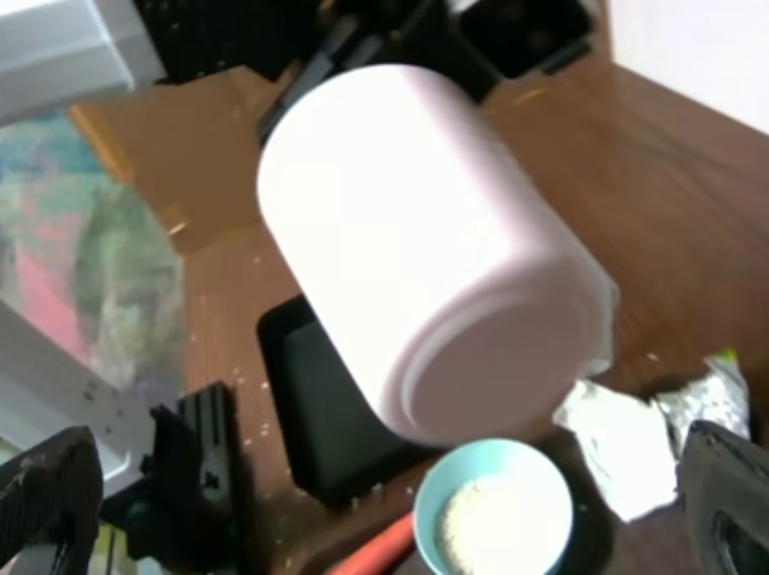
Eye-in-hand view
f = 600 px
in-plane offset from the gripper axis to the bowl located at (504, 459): Right 87 millimetres, down 279 millimetres
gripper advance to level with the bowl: 301 millimetres
